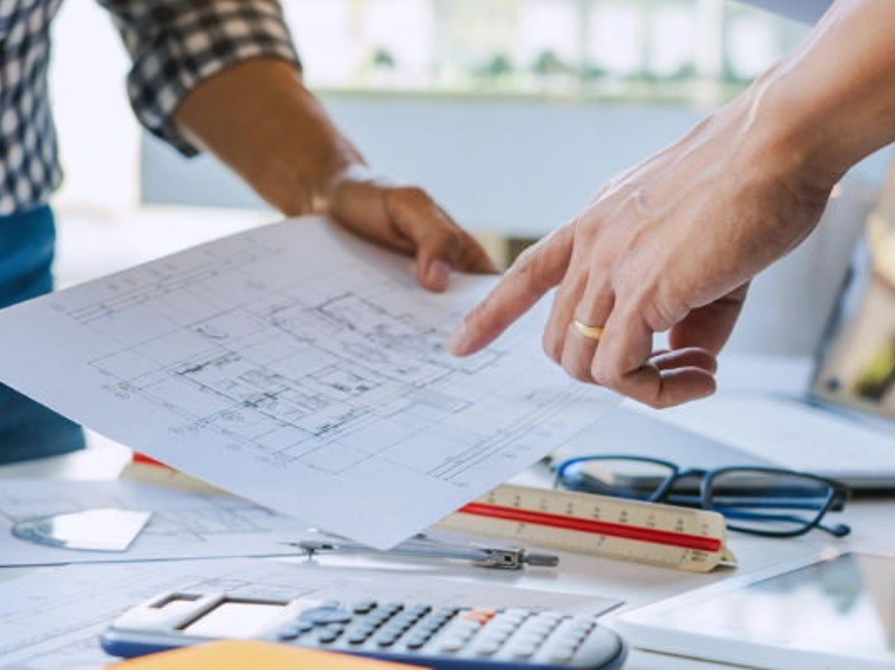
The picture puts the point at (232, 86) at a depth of 120.0 cm.
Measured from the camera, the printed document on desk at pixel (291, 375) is 89.8 cm away.
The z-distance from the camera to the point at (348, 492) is 81.0 cm.
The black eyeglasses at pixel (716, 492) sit 98.1 cm from the camera.
